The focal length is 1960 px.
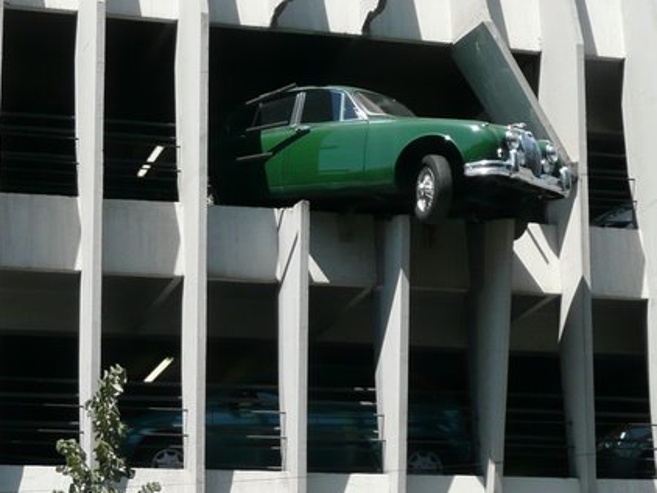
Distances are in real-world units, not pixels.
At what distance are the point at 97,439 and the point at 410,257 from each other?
23.9 ft

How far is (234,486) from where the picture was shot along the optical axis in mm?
22581

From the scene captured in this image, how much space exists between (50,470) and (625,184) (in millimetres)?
10078

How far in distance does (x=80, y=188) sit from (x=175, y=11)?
277 cm

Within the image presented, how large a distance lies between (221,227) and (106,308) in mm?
1914

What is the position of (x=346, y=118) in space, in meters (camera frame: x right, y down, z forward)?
(0.21, -1.50, 22.96)

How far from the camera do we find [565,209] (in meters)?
24.4

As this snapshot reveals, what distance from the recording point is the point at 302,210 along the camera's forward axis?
23.3 metres

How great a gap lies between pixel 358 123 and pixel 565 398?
4.44 metres

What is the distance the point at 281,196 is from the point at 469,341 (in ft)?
10.0

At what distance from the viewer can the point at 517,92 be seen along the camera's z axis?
927 inches

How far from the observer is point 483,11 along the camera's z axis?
2427cm

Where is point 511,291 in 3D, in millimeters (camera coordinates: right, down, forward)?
(2239, 552, 24033)

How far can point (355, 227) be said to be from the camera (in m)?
23.7

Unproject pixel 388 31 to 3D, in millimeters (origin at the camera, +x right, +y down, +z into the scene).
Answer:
(758, -2717, 24752)

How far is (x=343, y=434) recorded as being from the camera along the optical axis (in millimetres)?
23377

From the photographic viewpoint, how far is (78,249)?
22.9 meters

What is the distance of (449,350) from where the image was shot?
89.9 ft
